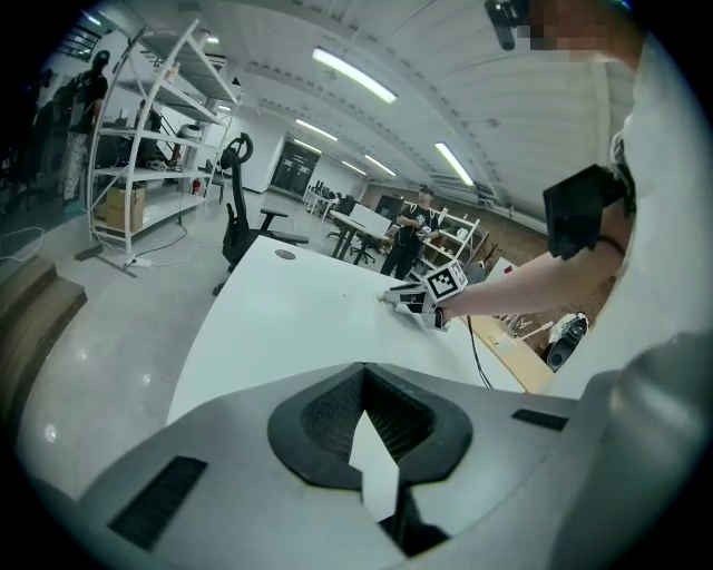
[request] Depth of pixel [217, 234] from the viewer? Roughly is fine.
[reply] around 184 centimeters
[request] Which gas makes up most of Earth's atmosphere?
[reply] Nitrogen
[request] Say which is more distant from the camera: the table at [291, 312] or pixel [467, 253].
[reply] pixel [467, 253]
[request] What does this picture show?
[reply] A wide-angle view from a gripper shows a white table in a large workspace, with a person's arm reaching over it wearing or holding a device with a black-and-white square marker.
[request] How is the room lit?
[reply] It is lit by long, bright light fixtures on the ceiling.
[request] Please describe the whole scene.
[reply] A gripper with dark, pointed jaws fills the bottom of the view, and beyond it is a mostly bare white table with someone's arm reaching in from the right. Behind the table are a black office chair, a tall metal shelving unit, and more desks. A person in dark clothes stands farther back in the room.
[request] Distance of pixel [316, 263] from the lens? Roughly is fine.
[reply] around 49 centimeters
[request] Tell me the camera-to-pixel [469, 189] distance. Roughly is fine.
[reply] around 328 centimeters
